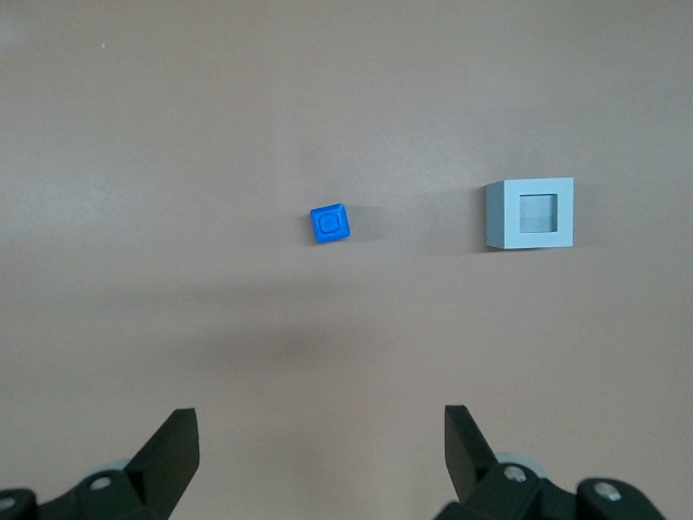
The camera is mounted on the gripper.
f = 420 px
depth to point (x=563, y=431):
0.65 meters.
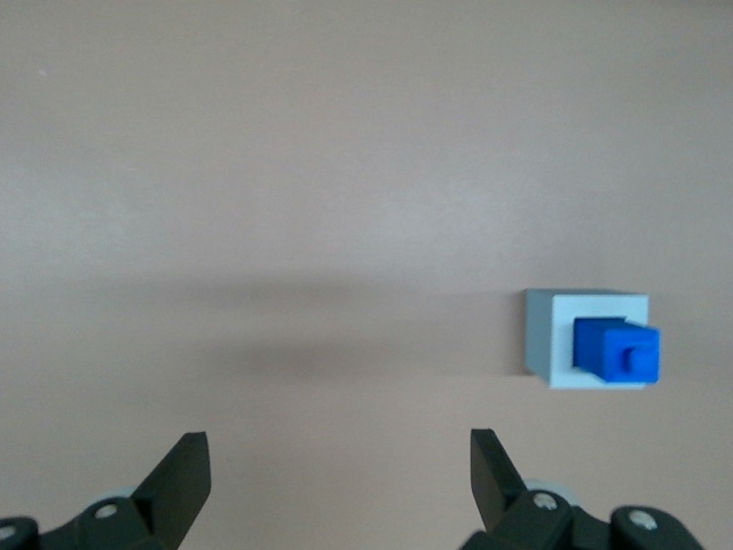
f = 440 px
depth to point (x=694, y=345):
0.50 meters.
